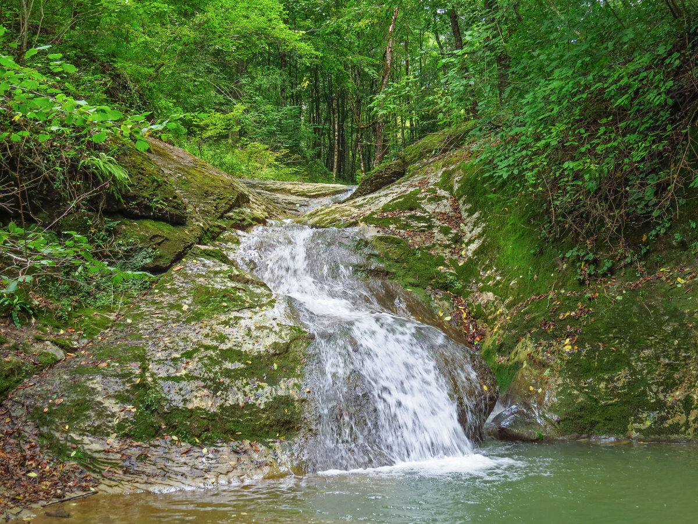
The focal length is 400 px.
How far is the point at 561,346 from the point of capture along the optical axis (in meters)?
5.39

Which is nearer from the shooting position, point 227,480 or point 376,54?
point 227,480

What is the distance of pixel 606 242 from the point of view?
5664 millimetres

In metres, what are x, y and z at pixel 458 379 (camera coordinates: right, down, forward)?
(1.47, 1.58, 5.36)

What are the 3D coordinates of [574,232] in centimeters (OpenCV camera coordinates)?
(349, -45, 614)

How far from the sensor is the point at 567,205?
611 cm

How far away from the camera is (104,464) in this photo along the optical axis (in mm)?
3566

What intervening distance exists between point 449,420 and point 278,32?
11.8m

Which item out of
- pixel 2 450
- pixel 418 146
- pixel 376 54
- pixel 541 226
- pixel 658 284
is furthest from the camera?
pixel 376 54

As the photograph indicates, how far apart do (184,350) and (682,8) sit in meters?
7.24

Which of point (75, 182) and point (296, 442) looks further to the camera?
point (75, 182)

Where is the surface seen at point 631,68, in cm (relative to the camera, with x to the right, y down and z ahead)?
(318, -217, 447)

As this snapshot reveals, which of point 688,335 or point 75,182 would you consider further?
point 75,182

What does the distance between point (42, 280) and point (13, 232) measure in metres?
3.23

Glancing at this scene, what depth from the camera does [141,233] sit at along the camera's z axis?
625 cm

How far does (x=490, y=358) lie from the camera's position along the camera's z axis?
20.4ft

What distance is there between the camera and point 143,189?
6648 mm

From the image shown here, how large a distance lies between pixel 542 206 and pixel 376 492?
17.3 feet

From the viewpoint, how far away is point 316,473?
13.4 feet

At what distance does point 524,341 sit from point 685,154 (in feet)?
10.1

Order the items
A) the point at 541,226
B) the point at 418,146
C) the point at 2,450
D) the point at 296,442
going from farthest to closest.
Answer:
the point at 418,146, the point at 541,226, the point at 296,442, the point at 2,450

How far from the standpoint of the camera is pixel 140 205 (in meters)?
6.53

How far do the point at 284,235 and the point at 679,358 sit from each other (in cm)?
675
